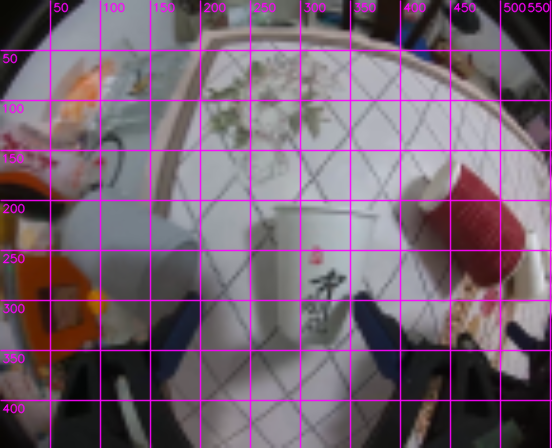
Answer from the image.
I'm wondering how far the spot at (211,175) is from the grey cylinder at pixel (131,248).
11.2 cm
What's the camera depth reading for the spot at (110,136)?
21.4 cm
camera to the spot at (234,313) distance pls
19.0 cm
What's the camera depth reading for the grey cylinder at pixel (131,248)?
11.7 cm
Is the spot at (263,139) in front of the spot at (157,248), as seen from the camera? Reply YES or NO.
NO
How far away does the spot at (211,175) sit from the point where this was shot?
20.0 cm
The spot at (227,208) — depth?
19.7 cm
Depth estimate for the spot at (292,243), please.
12.9 cm
